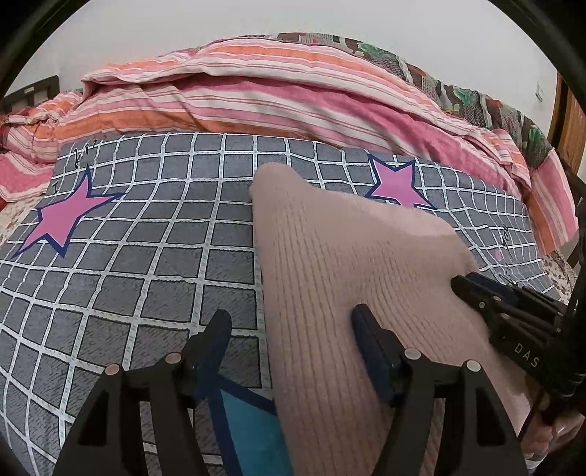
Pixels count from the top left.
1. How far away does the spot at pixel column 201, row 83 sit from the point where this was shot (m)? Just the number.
0.246
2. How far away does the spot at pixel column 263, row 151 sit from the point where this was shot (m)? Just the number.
0.266
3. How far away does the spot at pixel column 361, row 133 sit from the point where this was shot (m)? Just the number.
0.296
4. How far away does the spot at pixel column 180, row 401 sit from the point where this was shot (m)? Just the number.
0.053
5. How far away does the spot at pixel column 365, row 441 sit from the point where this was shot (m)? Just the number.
0.062
